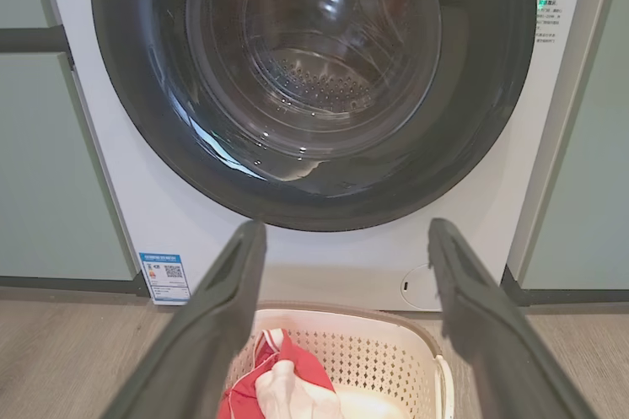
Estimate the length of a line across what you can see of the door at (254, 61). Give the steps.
Real span ≈ 48.1 cm
Edge pixels: (104, 61), (529, 61)
Span in the image = 529 - 104 = 425 px
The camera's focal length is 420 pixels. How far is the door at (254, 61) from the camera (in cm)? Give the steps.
Depth = focal length * real span / span in the image = 420 * 48.1 / 425 = 47.5 cm
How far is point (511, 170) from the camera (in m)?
0.579
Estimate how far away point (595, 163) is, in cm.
57.9
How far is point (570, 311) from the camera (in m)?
0.785
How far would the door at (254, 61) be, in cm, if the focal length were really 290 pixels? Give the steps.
Depth = focal length * real span / span in the image = 290 * 48.1 / 425 = 32.8 cm
